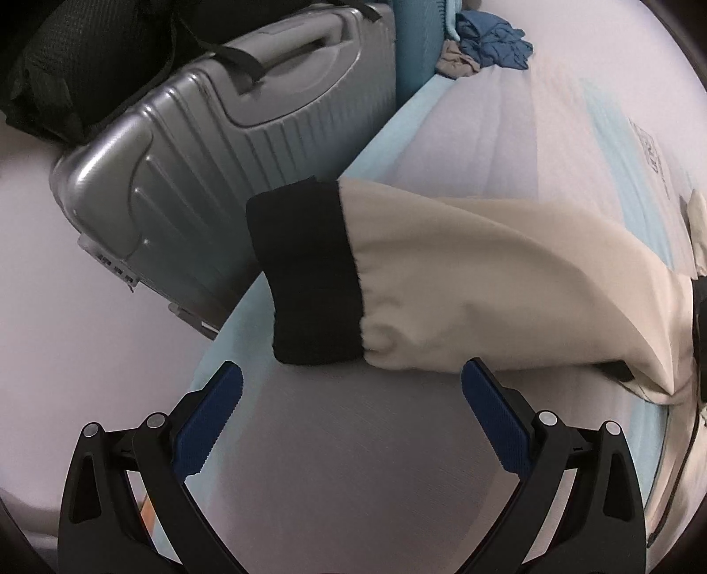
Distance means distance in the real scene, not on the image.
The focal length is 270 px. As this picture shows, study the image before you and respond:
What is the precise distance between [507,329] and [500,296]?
18mm

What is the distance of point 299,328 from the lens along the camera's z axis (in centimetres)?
15.0

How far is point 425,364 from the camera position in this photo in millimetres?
144

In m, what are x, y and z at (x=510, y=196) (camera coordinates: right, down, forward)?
(0.152, -0.091, 0.227)

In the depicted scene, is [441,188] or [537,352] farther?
[441,188]

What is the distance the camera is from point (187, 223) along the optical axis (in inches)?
6.84

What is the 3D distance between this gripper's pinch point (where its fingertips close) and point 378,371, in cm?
4.6

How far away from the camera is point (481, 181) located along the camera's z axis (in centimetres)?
23.8

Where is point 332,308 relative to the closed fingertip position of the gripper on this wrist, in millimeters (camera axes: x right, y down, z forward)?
(-13, -24, 18)

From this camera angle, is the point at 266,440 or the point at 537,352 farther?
the point at 266,440

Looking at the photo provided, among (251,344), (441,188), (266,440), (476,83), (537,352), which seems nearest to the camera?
(537,352)

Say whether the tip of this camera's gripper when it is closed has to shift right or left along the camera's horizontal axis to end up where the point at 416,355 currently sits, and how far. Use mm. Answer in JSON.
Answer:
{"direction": "right", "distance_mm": 33}

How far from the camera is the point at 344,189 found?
0.14m

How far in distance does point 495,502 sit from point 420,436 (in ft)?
0.25

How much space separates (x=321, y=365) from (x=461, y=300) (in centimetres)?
9.8

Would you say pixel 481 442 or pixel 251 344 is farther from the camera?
pixel 251 344

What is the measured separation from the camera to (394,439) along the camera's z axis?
0.15 m

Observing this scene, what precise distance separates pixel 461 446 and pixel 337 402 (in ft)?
0.28

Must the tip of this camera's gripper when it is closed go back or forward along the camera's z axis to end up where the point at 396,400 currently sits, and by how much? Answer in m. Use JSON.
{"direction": "forward", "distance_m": 0.031}

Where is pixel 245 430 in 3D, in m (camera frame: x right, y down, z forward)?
(-0.076, 0.097, 0.157)

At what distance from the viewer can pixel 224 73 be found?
130mm

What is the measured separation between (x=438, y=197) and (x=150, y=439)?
0.24 metres

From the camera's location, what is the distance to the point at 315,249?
0.14m

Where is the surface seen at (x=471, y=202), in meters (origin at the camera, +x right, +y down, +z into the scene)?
(0.095, -0.071, 0.202)

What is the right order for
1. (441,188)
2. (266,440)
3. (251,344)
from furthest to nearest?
(441,188), (251,344), (266,440)

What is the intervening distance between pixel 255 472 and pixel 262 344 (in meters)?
0.09

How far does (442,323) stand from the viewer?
5.35 inches
